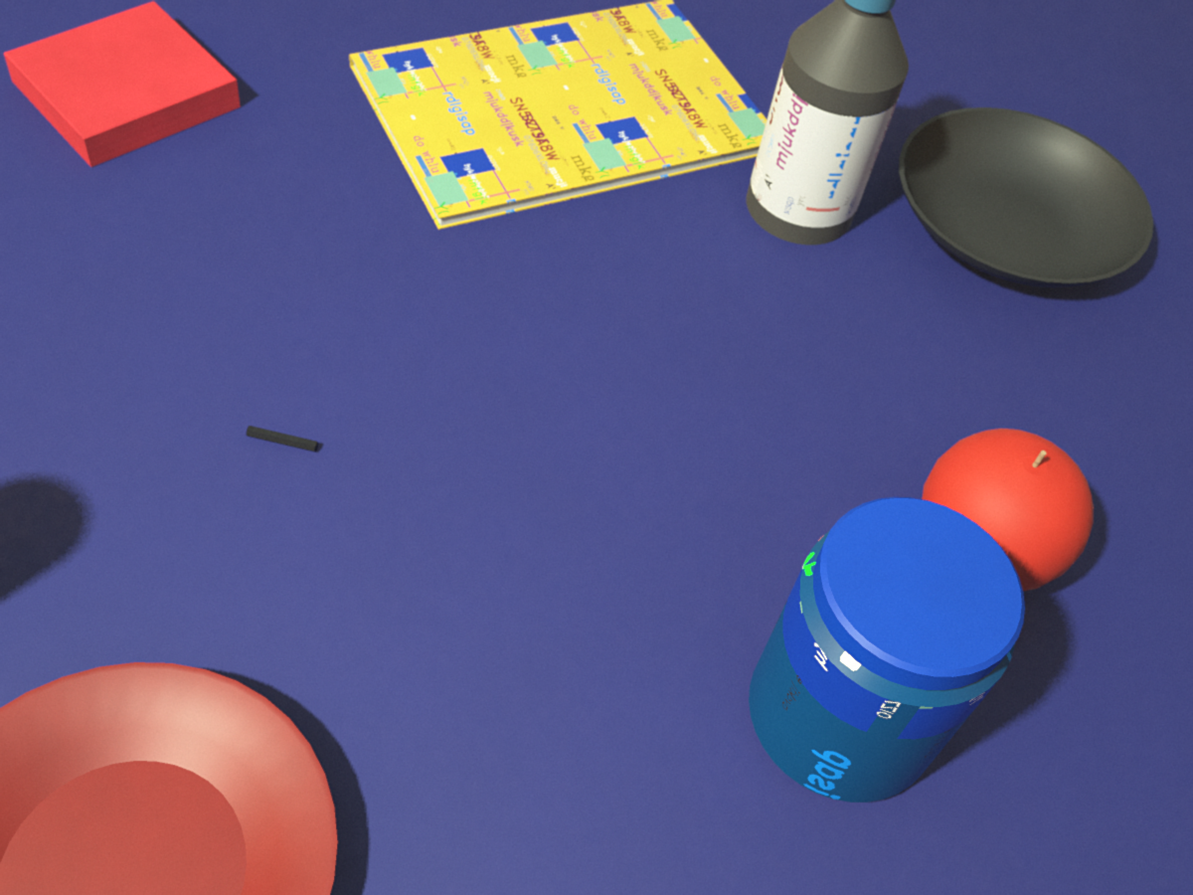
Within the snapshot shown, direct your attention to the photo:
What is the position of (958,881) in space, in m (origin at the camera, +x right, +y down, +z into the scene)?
(0.157, 0.188, 0.544)

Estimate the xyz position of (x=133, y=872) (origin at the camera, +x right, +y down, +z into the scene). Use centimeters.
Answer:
(-18.5, 17.0, 50.2)

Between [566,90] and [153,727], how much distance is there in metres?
0.489

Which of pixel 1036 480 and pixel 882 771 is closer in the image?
pixel 882 771

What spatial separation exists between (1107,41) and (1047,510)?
53.4 cm

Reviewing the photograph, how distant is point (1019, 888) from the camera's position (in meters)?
0.545

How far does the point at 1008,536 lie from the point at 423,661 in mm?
278

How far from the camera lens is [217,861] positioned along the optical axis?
1.668ft

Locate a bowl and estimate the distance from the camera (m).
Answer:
[1024,197], 0.825 m

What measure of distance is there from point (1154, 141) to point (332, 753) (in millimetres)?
704

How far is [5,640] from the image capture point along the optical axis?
1.835ft

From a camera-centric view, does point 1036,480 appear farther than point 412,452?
No

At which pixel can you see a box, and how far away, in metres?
[122,82], 0.761 metres

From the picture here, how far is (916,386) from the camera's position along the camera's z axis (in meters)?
0.717

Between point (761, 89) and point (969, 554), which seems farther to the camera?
point (761, 89)

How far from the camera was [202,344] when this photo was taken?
0.674 meters

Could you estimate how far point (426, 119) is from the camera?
79.3cm

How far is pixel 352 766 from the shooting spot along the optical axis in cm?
54.3

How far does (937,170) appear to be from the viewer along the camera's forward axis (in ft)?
2.690
